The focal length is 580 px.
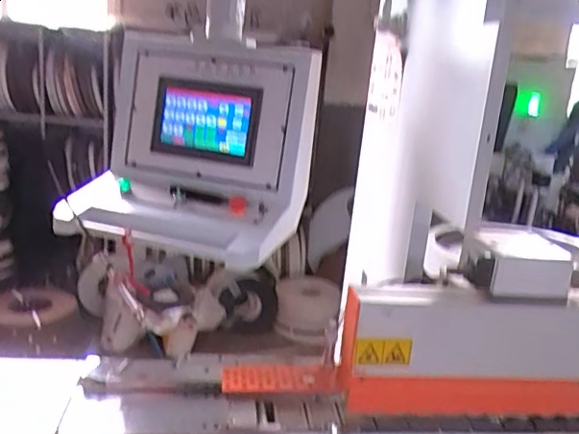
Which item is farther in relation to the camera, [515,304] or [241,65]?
[241,65]

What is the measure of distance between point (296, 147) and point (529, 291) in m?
0.60

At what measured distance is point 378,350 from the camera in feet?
3.47

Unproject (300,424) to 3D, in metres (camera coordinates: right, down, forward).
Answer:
(0.020, 0.386, 1.075)

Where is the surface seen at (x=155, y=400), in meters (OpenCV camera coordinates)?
(-0.260, 0.355, 1.116)

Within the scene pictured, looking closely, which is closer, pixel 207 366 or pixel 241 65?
pixel 207 366

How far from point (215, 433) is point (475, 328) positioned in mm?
514

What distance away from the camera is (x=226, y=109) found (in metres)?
1.34

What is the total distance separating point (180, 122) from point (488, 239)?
0.76 m

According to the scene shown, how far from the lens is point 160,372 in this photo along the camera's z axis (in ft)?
3.94

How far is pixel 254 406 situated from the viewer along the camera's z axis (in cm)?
112.2

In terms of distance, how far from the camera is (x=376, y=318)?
3.408 feet

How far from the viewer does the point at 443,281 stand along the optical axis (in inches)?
45.82

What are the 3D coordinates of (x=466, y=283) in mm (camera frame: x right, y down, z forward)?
(341, 129, 1117)

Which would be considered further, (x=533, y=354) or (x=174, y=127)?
(x=174, y=127)

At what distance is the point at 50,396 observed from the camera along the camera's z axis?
3.807 feet

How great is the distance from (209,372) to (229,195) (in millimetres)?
402

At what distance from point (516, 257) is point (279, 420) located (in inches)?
21.23

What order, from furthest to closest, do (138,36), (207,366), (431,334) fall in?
(138,36) > (207,366) > (431,334)

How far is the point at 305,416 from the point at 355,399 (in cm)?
10.0

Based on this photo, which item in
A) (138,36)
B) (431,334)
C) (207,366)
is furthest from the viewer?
(138,36)

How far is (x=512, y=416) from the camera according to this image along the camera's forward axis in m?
1.11

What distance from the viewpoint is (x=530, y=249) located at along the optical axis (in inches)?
43.63
